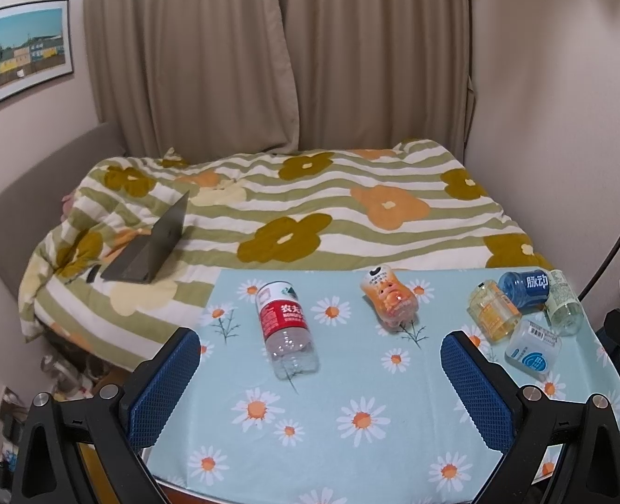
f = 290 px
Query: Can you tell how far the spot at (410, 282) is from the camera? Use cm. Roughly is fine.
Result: 48 cm
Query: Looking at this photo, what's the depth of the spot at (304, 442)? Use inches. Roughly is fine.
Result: 11 in
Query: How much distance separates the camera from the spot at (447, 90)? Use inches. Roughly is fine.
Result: 50 in
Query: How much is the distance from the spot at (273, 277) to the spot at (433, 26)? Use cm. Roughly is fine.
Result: 154 cm
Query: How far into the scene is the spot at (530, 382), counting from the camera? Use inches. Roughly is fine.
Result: 12 in
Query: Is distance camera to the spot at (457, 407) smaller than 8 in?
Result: No
